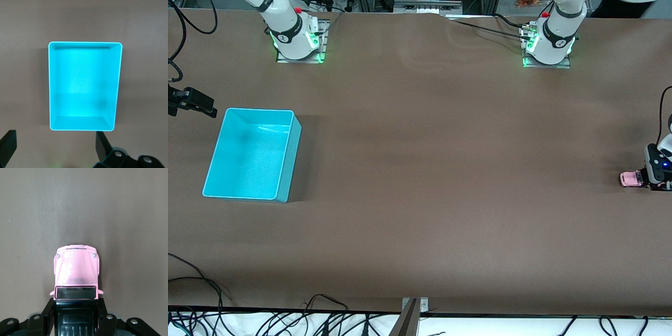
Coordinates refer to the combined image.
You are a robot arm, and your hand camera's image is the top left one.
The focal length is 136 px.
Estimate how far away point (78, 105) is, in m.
0.568
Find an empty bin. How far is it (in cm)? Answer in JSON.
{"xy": [84, 43], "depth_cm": 43.6}
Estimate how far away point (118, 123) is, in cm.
58.7
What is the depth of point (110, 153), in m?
0.108
